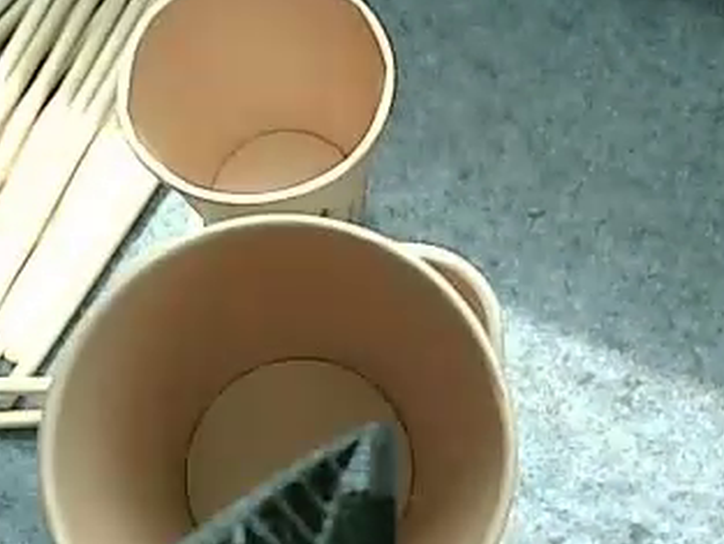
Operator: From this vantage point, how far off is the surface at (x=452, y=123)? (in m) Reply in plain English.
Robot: Approximately 0.387 m.
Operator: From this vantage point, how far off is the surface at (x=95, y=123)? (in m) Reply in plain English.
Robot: Approximately 0.397 m.
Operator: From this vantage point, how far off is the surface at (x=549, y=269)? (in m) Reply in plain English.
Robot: Approximately 0.369 m.
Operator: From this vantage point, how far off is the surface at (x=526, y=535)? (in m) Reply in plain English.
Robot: Approximately 0.343 m.
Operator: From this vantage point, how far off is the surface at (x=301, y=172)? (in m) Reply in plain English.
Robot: Approximately 0.378 m.
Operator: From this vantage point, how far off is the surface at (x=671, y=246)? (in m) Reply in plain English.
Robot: Approximately 0.370 m.
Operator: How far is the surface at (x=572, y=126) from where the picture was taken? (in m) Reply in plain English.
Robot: Its depth is about 0.386 m.
